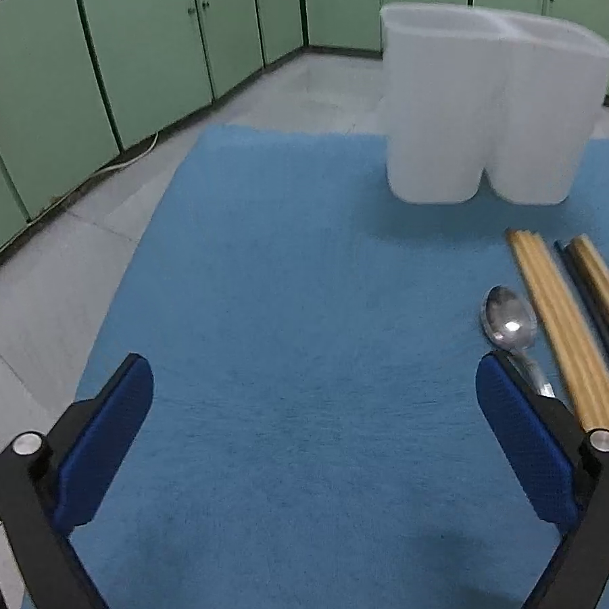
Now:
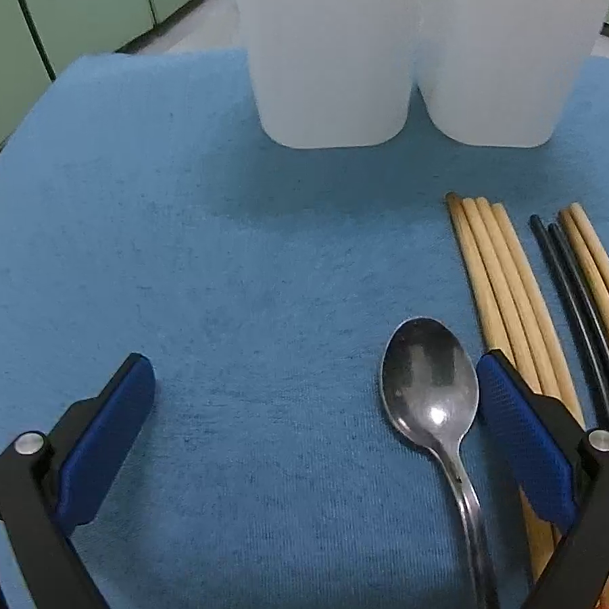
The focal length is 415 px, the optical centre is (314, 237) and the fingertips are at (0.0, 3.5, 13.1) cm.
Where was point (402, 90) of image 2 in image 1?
[477, 167]
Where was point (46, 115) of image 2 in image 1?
[203, 170]
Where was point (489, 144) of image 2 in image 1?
[527, 203]
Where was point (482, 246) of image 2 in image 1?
[531, 263]
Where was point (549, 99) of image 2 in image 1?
[563, 171]
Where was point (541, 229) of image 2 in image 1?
[564, 251]
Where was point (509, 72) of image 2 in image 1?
[539, 155]
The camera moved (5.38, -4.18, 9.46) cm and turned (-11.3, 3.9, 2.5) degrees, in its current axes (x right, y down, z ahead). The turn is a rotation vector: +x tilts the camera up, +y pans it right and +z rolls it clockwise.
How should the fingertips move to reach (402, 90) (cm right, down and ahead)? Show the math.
In image 1: (477, 167)
Lens distortion: too large to triangulate
Estimated depth ≈ 15.7 cm
Right of the camera ≈ 3.6 cm
Down from the camera ≈ -5.9 cm
Offset = (right, down, depth) − fingertips = (3.6, -5.9, 15.7) − (0.0, 3.5, 13.1) = (3.6, -9.4, 2.6) cm
If I closed now, would that point be between the fingertips? no
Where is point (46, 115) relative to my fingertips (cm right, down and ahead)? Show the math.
In image 1: (203, 170)
Lens distortion: too large to triangulate
Estimated depth ≈ 22.0 cm
Right of the camera ≈ -17.4 cm
Down from the camera ≈ -7.9 cm
Offset = (right, down, depth) − fingertips = (-17.4, -7.9, 22.0) − (0.0, 3.5, 13.1) = (-17.4, -11.4, 8.9) cm
If I closed now, would that point be between the fingertips? no
